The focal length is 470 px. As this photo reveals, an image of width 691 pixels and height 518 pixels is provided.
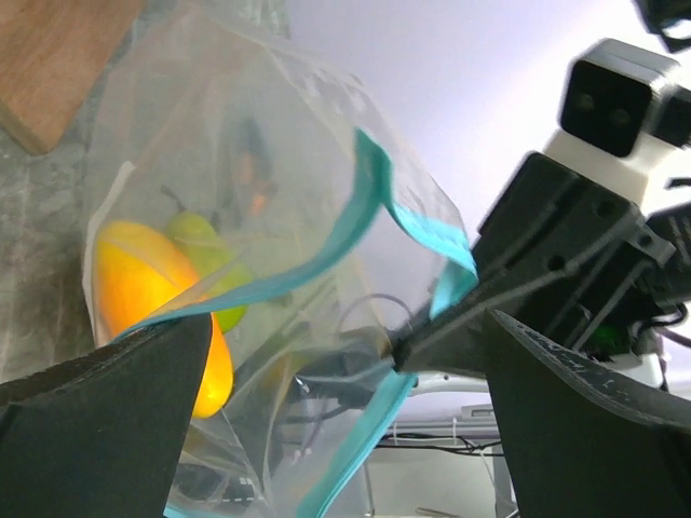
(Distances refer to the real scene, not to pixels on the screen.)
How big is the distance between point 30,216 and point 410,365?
0.717 feet

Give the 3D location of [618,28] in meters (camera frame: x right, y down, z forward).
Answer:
(0.394, -0.333, 0.653)

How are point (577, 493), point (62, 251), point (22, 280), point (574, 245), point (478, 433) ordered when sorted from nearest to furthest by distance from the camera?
point (577, 493)
point (574, 245)
point (22, 280)
point (62, 251)
point (478, 433)

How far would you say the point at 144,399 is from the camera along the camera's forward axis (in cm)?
10.6

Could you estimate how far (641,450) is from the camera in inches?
2.40

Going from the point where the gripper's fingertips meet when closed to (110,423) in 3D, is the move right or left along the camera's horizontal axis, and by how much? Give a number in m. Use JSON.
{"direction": "left", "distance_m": 0.046}

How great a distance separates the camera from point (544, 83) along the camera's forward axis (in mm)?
688

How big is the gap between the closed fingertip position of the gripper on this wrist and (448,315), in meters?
0.052

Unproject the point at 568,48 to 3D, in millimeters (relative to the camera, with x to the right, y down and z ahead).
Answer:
(329, -312, 672)

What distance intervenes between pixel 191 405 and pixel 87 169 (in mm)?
219

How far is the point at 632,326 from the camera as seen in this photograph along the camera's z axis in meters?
0.297

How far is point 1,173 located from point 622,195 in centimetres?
30.6

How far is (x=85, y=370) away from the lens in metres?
0.091

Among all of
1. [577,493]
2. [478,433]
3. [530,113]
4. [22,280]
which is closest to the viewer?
[577,493]

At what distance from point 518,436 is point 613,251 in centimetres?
12.8

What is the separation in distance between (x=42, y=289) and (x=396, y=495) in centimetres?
89.6

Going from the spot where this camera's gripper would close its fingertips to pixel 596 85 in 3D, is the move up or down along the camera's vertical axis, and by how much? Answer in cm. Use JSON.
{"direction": "up", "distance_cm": 9.6}

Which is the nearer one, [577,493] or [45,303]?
[577,493]

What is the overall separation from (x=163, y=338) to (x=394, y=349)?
93 mm

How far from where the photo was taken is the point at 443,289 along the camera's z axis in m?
0.185

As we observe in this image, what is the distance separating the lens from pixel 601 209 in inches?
7.82

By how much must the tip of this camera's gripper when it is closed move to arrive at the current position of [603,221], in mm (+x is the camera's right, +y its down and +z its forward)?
(110, -34, 45)

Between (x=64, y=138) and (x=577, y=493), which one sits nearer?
(x=577, y=493)

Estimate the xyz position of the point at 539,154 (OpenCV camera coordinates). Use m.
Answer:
(0.093, -0.050, 0.220)

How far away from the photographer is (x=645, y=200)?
21.2 centimetres

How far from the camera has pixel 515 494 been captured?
0.365 ft

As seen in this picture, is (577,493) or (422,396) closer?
(577,493)
